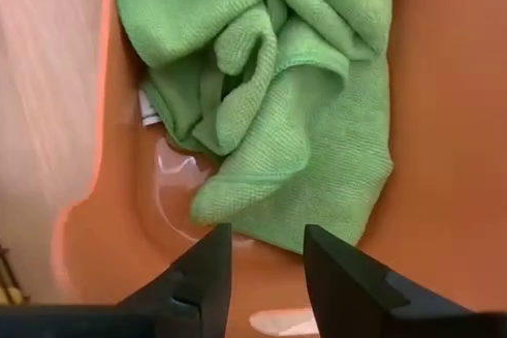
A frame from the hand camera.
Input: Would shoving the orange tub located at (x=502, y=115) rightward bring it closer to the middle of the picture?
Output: No.
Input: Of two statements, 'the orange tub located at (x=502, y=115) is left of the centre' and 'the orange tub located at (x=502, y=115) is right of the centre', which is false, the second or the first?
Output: The first.
